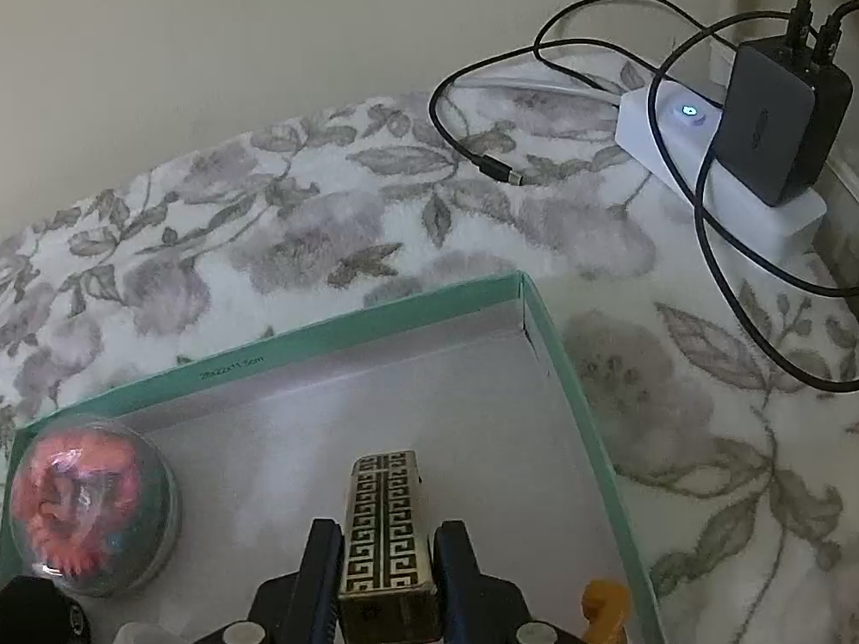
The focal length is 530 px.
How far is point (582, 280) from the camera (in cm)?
21.2
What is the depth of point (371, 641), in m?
0.104
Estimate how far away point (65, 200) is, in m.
0.377
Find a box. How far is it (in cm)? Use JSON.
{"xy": [283, 349], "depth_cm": 19.9}
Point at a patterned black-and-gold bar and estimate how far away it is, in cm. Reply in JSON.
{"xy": [388, 548], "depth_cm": 11.6}
